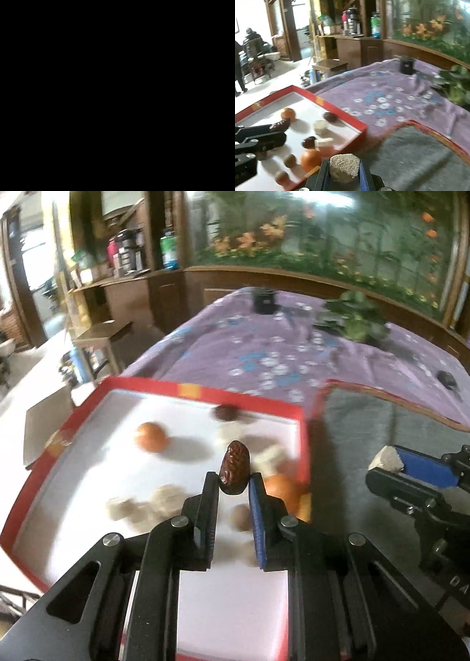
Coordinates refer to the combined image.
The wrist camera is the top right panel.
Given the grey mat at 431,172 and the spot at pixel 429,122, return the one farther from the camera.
The spot at pixel 429,122
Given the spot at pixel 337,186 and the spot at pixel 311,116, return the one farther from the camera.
The spot at pixel 311,116
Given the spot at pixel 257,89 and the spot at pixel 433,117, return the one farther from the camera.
The spot at pixel 257,89
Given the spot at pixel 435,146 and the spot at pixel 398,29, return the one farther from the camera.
The spot at pixel 398,29
